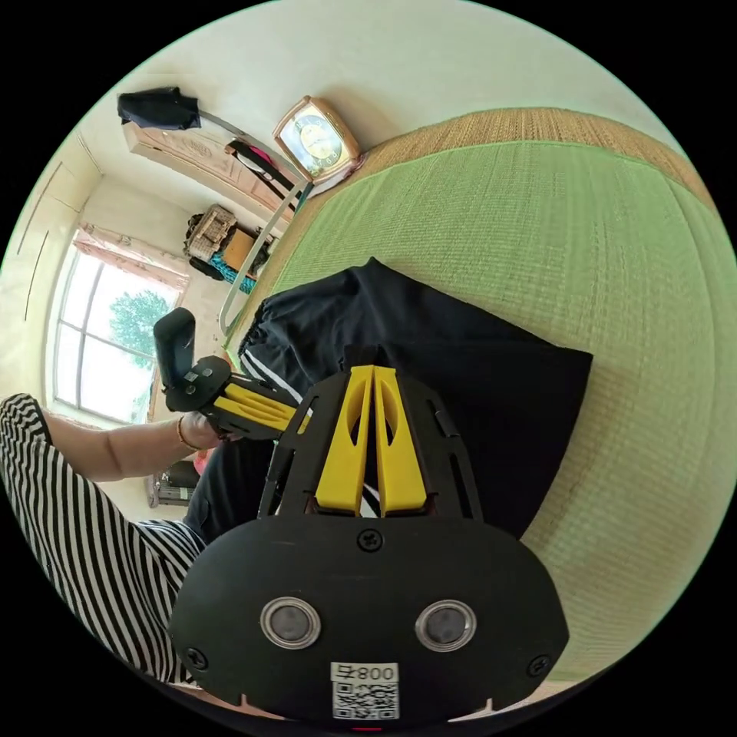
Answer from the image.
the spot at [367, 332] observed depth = 13 inches.
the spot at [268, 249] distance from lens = 84 inches.
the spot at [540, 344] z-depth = 7 inches.
